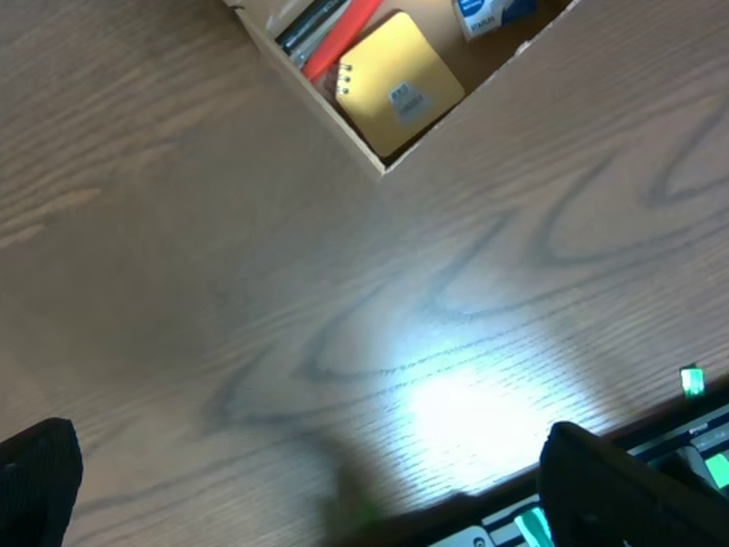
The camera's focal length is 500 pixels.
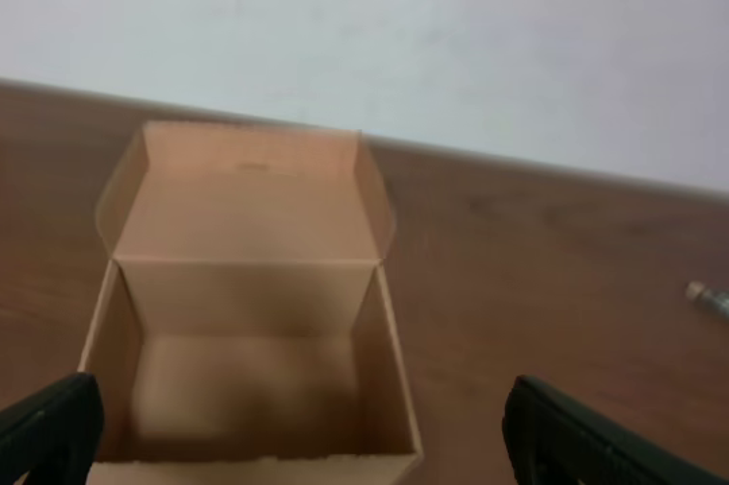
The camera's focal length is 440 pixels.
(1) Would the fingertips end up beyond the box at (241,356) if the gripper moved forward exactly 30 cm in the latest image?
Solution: Yes.
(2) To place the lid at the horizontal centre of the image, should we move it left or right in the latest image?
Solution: Right.
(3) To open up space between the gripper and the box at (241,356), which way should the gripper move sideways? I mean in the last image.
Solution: Right.
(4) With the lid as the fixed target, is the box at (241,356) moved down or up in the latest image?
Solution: Up.
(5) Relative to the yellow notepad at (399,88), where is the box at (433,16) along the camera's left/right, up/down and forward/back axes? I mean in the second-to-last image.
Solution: 2.6 cm right, then 5.6 cm up, then 0.3 cm forward.
